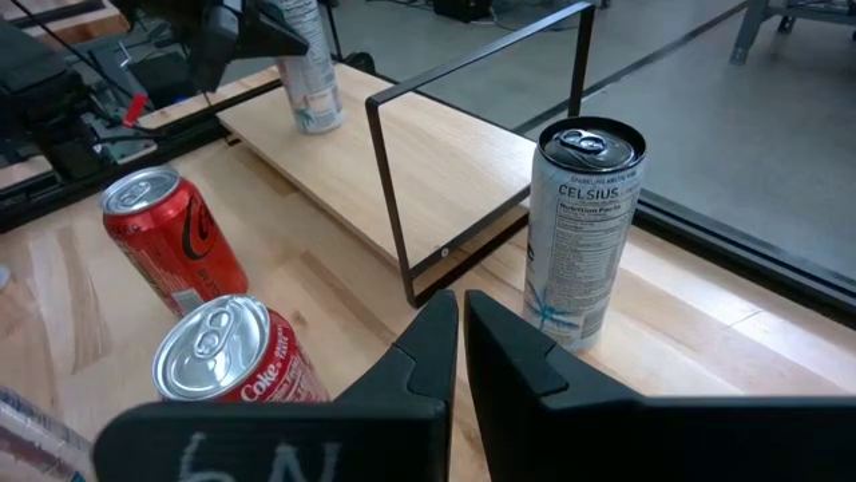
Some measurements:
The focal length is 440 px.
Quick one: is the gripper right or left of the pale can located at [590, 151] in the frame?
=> left
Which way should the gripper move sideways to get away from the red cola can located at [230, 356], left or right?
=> right
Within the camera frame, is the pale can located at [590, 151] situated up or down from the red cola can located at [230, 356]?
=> up
